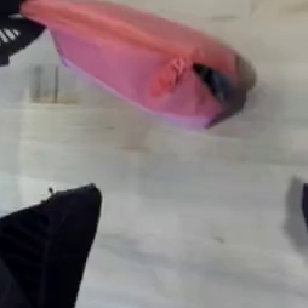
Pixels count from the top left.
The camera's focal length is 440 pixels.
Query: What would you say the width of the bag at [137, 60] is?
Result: The real width of the bag at [137, 60] is roughly 8.1 centimetres.
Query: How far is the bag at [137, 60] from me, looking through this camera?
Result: From the viewpoint of this photo, the bag at [137, 60] is 36.8 centimetres away.
